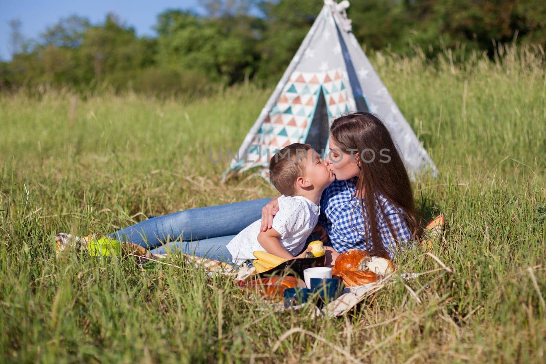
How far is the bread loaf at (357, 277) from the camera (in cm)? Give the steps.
Endpoints: (334, 275), (375, 274)
Real span ≈ 18.5 cm
Apparent span = sqrt((375 - 334)^2 + (275 - 274)^2) = 41 px
Focal length ≈ 450 px
Depth = focal length * real span / apparent span = 450 * 18.5 / 41 = 203.0 cm
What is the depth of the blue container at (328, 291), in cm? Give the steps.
Endpoints: (309, 290), (342, 290)
Real span ≈ 13.7 cm
Apparent span = 342 - 309 = 33 px
Depth = focal length * real span / apparent span = 450 * 13.7 / 33 = 186.8 cm
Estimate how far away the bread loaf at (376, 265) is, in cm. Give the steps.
Endpoints: (361, 261), (393, 270)
Real span ≈ 16.2 cm
Apparent span = sqrt((393 - 361)^2 + (270 - 261)^2) = 33 px
Depth = focal length * real span / apparent span = 450 * 16.2 / 33 = 220.9 cm
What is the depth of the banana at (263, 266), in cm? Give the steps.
Endpoints: (253, 266), (274, 266)
Real span ≈ 9.7 cm
Apparent span = 274 - 253 = 21 px
Depth = focal length * real span / apparent span = 450 * 9.7 / 21 = 207.9 cm
